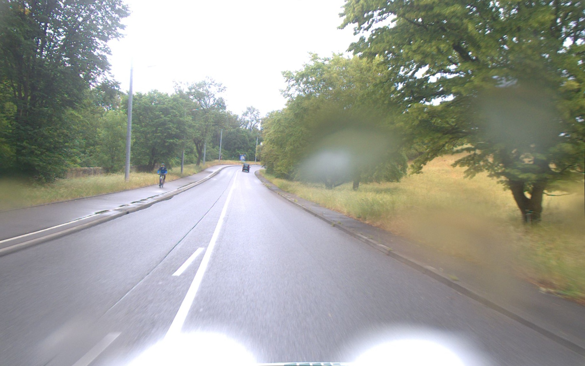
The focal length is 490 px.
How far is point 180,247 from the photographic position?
10.8 metres

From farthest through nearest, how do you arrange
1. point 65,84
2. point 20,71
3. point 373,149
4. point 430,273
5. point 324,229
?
point 20,71 → point 65,84 → point 373,149 → point 324,229 → point 430,273

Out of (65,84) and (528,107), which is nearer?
(528,107)

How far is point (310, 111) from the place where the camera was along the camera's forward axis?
4565 cm

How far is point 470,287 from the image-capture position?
6884 millimetres

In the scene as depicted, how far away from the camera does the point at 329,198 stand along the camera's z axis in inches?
1010

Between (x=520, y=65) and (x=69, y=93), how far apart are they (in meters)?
22.0

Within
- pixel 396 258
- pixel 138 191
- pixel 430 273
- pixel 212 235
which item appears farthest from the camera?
pixel 138 191

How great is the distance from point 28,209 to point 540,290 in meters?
15.9

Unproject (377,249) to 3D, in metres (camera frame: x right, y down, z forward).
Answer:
(1.81, 1.49, 11.16)

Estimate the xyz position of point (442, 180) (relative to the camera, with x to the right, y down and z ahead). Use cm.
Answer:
(2327, 9, 7901)

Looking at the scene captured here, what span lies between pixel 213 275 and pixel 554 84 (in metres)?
11.1

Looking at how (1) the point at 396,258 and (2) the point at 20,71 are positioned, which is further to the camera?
(2) the point at 20,71

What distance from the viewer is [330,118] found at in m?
44.6

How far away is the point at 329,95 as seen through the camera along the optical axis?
4636 cm

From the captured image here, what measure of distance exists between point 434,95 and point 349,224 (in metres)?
5.24

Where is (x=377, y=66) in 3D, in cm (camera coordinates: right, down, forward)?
(301, -407, 1857)

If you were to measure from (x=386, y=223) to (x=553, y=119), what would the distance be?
563 centimetres

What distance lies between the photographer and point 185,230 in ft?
46.5

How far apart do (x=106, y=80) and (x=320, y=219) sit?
17.0m

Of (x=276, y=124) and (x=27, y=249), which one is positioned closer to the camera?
(x=27, y=249)

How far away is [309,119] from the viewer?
4611cm

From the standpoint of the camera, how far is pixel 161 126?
59.1 m
